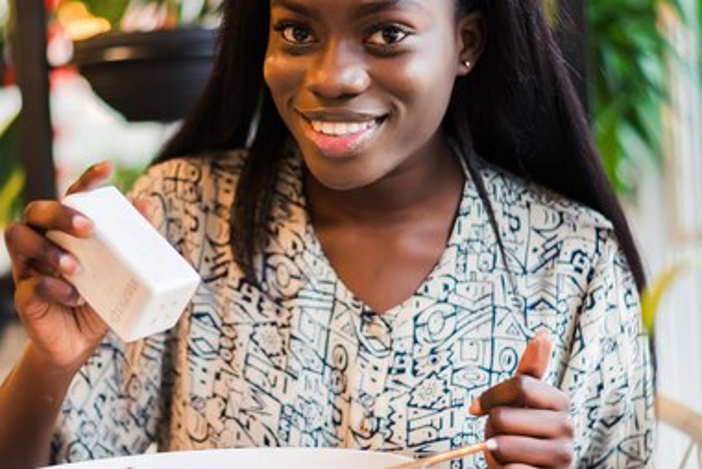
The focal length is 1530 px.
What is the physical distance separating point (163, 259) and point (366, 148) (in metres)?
0.45

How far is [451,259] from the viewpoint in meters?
1.66

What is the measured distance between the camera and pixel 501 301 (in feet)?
5.37

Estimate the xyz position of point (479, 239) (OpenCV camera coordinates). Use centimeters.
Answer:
(14, 1, 168)

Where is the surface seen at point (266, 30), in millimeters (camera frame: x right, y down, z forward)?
(-92, -223, 1671)

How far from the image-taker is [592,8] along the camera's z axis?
3.10 m

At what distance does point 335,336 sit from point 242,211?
18 cm

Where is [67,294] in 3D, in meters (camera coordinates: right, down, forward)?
(-0.24, 0.05, 1.28)

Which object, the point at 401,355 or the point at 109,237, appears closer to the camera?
the point at 109,237

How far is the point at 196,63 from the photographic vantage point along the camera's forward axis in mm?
2322

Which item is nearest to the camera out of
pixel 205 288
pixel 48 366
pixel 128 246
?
pixel 128 246

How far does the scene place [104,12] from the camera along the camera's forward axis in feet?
10.3

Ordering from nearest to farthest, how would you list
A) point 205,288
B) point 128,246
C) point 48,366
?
point 128,246
point 48,366
point 205,288

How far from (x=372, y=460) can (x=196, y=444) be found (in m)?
0.45

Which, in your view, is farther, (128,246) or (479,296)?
(479,296)

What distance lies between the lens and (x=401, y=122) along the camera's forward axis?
152 centimetres

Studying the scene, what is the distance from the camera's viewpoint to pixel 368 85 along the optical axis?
4.88 ft

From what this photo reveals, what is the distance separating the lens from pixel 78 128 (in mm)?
3768

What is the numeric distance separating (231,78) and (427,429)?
45cm

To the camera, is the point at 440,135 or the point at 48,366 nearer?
the point at 48,366

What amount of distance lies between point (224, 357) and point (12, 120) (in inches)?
44.3

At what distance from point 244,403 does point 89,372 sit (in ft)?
0.55

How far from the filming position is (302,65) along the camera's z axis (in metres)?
1.51
